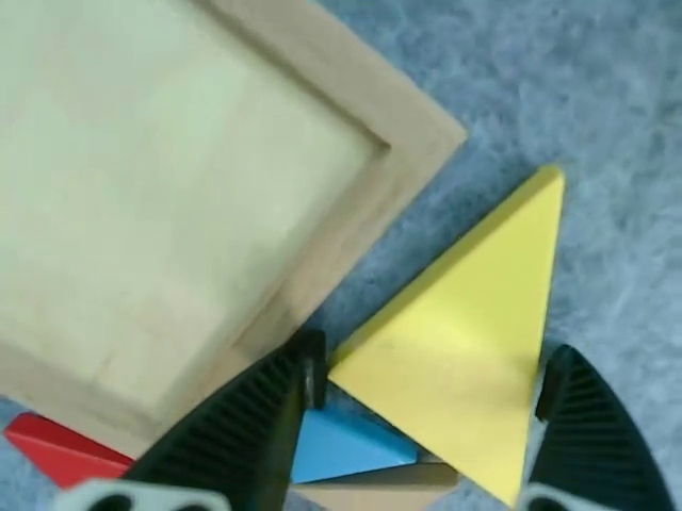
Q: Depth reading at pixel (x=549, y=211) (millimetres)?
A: Somewhere near 96 millimetres.
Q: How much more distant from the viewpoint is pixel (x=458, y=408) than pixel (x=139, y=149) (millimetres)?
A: Pixel (x=458, y=408) sits 21 millimetres further back.
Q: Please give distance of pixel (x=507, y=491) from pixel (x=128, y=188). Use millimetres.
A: It's about 124 millimetres.
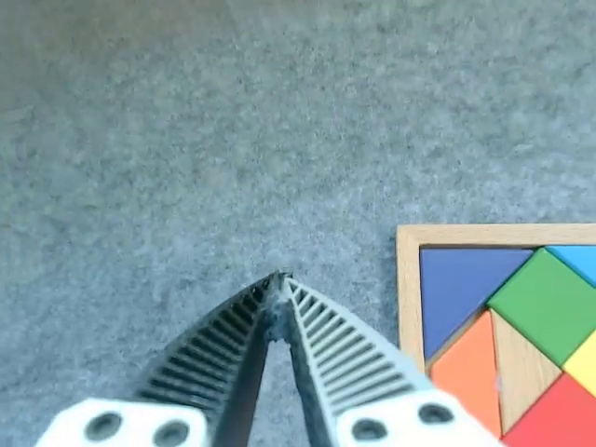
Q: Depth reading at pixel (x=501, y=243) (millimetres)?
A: Somewhere near 196 millimetres.
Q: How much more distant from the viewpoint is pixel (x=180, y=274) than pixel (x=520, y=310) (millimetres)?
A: Pixel (x=180, y=274) sits 37 millimetres further back.
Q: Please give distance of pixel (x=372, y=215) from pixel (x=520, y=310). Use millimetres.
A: It's about 79 millimetres.
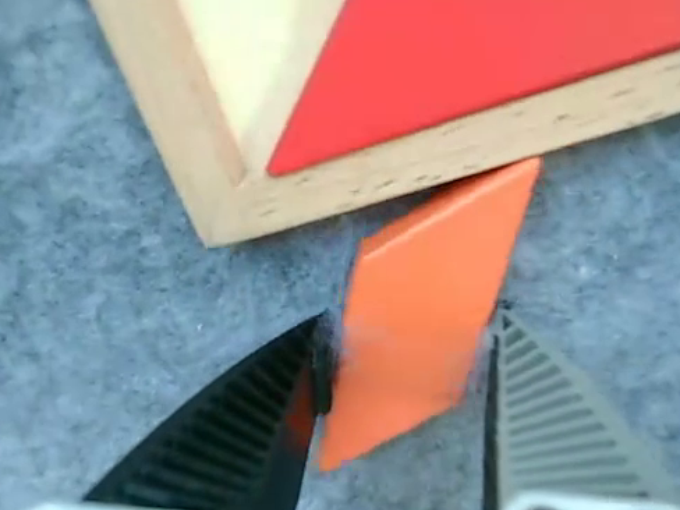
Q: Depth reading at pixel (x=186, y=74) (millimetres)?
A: Somewhere near 98 millimetres.
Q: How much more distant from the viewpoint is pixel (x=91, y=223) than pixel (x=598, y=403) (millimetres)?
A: Pixel (x=91, y=223) sits 20 millimetres further back.
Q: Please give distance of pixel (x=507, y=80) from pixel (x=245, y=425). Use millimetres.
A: It's about 66 millimetres.
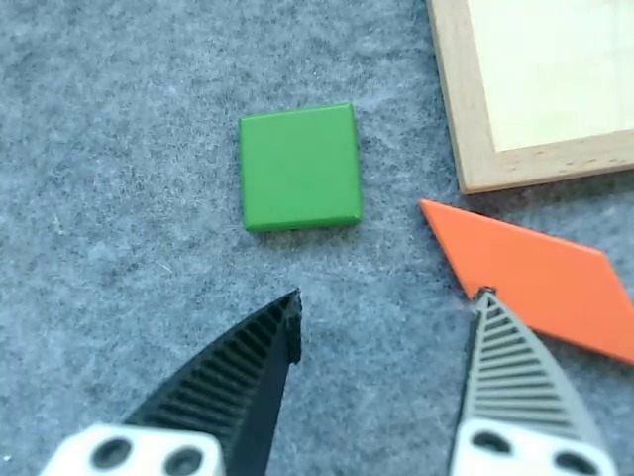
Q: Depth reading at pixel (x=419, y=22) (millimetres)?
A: Somewhere near 137 millimetres.
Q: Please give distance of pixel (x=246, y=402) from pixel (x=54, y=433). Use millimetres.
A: It's about 91 millimetres.
